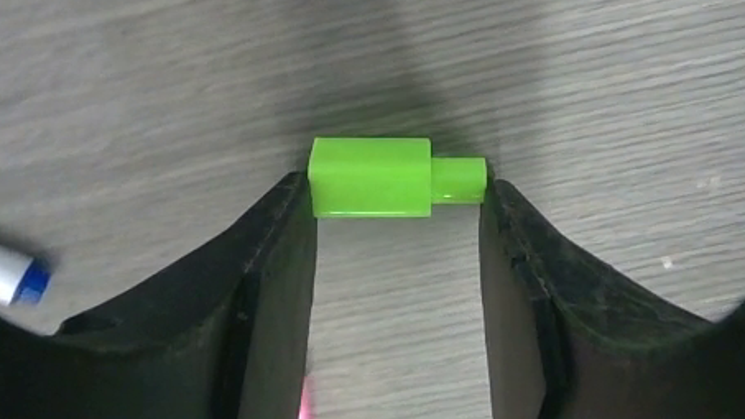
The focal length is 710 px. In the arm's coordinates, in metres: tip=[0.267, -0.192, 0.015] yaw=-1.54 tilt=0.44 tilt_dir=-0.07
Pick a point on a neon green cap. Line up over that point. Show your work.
Neon green cap: at (379, 178)
Going straight down, the gripper lands at: (394, 189)
Error right in the image ≈ -0.004 m
Error up in the image ≈ 0.008 m
Image right, in the arm's axes = (cos(yaw), sin(yaw)) = (cos(-1.54), sin(-1.54)) = (0.031, -1.000)
Image up, in the arm's axes = (-sin(yaw), cos(yaw)) = (1.000, 0.031)
Move = error right × image right + error up × image up = -0.004 × (0.031, -1.000) + 0.008 × (1.000, 0.031) = (0.008, 0.004) m
Goal = tip + move = (0.267, -0.192) + (0.008, 0.004) = (0.275, -0.188) m
Distance to move = √(0.008² + 0.004²) = 0.009 m
Lined up before moving (within 0.02 m)? 0.009 < 0.02, so yes
